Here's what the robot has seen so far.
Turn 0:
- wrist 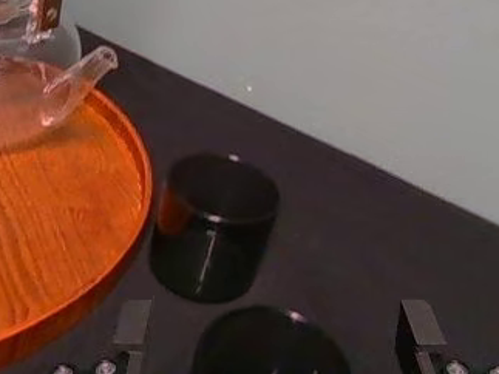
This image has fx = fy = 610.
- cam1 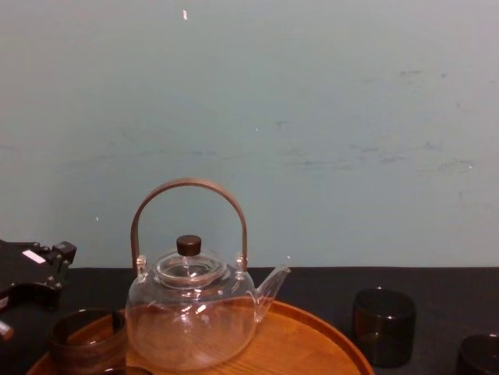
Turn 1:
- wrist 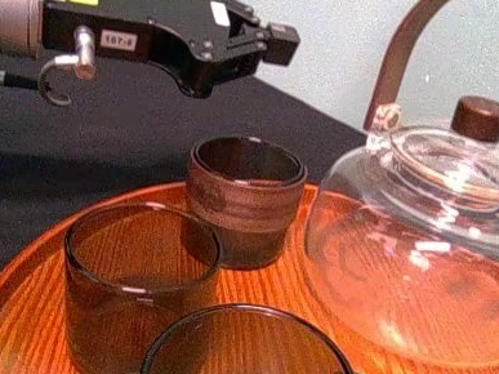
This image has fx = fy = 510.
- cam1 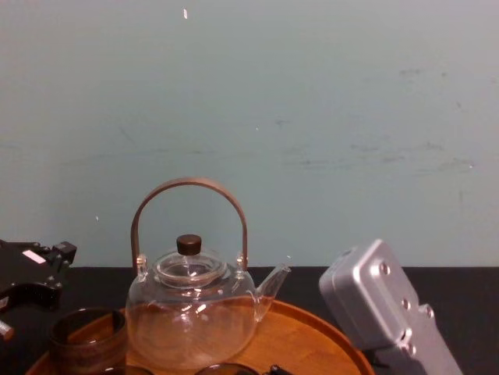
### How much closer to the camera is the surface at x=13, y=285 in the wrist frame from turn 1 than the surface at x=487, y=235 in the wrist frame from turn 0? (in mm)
221 mm

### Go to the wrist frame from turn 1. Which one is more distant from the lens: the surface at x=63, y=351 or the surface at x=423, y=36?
the surface at x=423, y=36

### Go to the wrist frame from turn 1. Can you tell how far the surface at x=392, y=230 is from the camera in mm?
253 mm

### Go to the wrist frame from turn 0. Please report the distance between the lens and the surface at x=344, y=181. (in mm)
491 mm

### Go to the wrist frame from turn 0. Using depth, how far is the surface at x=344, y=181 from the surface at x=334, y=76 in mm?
99 mm

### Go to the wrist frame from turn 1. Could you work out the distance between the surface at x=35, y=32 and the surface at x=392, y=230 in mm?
208 mm

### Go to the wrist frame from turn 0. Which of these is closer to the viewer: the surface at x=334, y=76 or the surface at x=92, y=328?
the surface at x=92, y=328

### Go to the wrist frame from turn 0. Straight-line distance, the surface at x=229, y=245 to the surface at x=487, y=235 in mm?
250 mm

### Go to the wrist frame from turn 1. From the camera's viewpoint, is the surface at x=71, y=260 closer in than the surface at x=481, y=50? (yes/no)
yes

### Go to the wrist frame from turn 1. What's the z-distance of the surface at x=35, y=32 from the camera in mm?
265 mm

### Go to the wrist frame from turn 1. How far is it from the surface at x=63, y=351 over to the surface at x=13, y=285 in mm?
54 mm

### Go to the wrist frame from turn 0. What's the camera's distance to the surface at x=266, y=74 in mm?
556 mm

